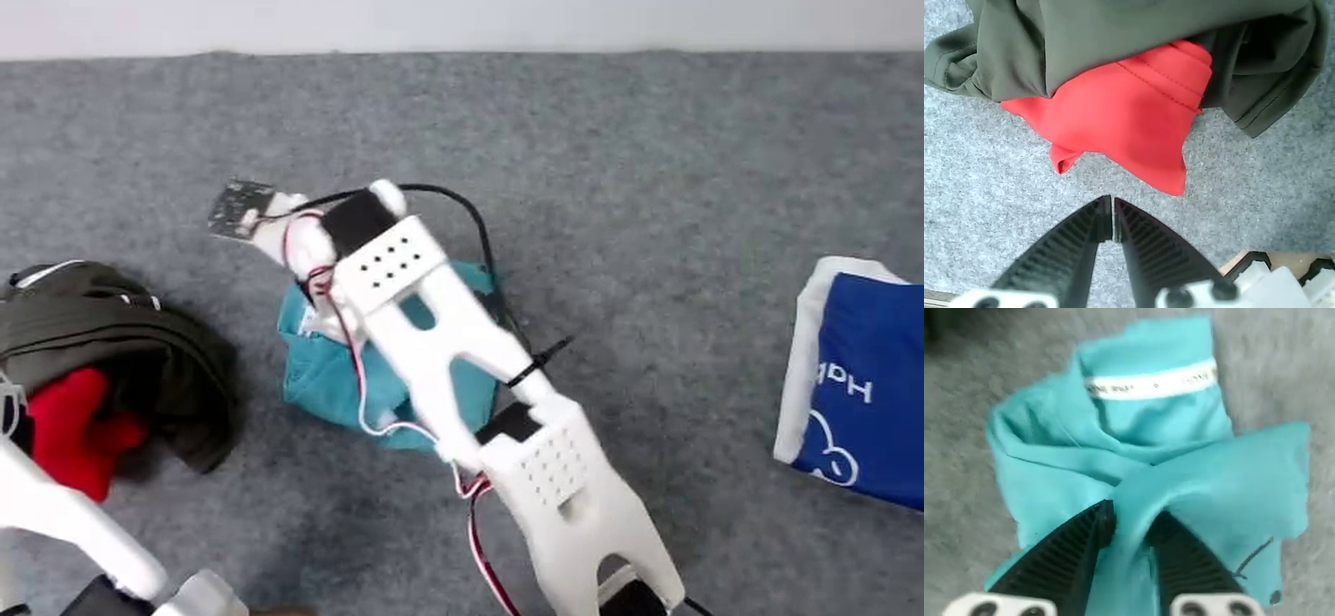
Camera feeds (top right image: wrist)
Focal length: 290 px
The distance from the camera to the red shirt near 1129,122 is 139 millimeters.
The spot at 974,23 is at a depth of 196 millimeters.
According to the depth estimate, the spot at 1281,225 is 229 millimeters from the camera.
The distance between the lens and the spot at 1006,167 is 237 millimeters.
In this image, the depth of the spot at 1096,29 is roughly 130 millimeters.
